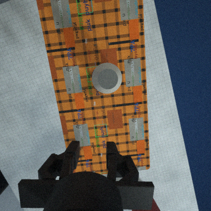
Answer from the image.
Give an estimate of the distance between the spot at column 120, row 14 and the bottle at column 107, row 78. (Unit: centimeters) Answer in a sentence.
The distance of the spot at column 120, row 14 from the bottle at column 107, row 78 is about 20.0 cm.
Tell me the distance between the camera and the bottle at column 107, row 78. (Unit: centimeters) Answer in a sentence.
Relative to the camera, the bottle at column 107, row 78 sits at a depth of 19.3 cm.
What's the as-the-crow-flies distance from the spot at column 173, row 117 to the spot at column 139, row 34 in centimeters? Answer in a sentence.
The real-world distance between the spot at column 173, row 117 and the spot at column 139, row 34 is approximately 23.0 cm.
